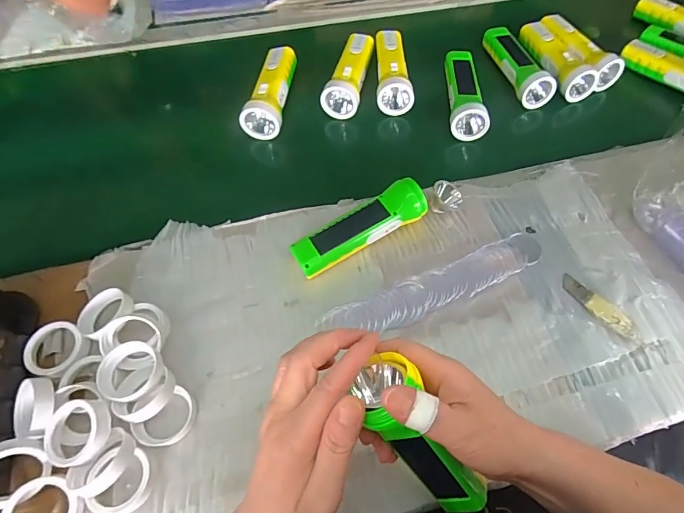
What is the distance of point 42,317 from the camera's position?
454mm

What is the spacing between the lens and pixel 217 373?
41.9cm

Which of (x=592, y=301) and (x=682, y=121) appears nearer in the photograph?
(x=592, y=301)

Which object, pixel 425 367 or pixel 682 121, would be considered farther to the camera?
pixel 682 121

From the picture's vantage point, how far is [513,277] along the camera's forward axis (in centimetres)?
45.1

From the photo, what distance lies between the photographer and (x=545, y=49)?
551 mm

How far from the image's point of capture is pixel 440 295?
0.439 meters

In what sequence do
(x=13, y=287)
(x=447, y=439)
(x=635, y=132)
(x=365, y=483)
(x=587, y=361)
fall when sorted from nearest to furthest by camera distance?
(x=447, y=439), (x=365, y=483), (x=587, y=361), (x=13, y=287), (x=635, y=132)

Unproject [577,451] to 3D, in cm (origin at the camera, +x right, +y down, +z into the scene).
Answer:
(17.4, 14.4, 28.3)

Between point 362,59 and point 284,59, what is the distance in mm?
109

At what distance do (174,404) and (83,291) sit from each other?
172 mm

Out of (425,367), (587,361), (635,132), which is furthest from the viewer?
(635,132)

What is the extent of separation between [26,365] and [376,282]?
0.349m

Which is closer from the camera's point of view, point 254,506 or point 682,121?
point 254,506

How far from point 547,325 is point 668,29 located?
500mm

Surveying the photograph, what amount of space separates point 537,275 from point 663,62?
1.187 ft

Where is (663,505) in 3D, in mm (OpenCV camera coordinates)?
(232, 180, 270)

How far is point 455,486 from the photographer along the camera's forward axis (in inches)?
12.03

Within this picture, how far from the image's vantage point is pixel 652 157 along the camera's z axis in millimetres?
476

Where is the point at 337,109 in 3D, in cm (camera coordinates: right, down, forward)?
(-0.3, -19.9, 55.3)

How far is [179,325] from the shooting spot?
0.441m

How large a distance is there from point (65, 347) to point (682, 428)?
2.534 feet

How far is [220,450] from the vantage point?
1.265ft
